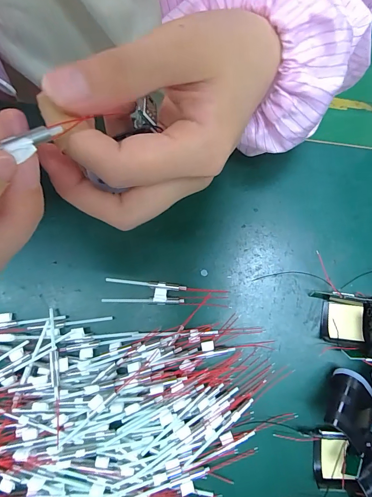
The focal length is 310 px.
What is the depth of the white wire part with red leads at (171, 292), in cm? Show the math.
Opposite edges: (101, 299), (216, 303)
Real size ≈ 8.5 cm
Size in the image = sqrt((216 - 101)^2 + (303 - 299)^2) = 115 px
Depth = focal length * real size / size in the image = 310 * 8.5 / 115 = 22.9 cm
